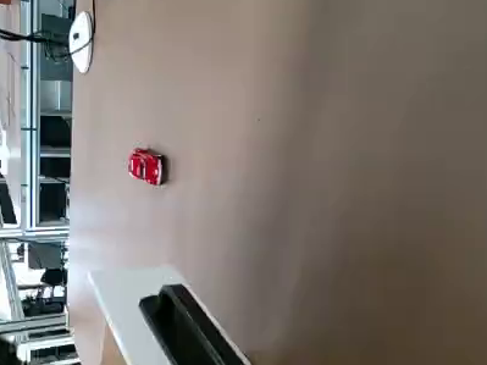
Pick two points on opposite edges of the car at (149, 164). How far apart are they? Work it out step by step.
Physical span ≈ 4.9 cm
Endpoints: (143, 179), (155, 151)
Apparent span = √((155 - 143)² + (179 - 151)²) = 30 px
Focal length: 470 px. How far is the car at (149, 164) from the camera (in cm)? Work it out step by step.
Distance from the camera = focal length · physical span / apparent span = 470 · 4.9 / 30 = 76.8 cm
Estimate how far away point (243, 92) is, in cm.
52.2
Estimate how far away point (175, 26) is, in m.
0.674
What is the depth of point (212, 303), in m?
0.614
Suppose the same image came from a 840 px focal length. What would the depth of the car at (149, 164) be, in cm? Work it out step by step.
Distance from the camera = focal length · physical span / apparent span = 840 · 4.9 / 30 = 137.2 cm
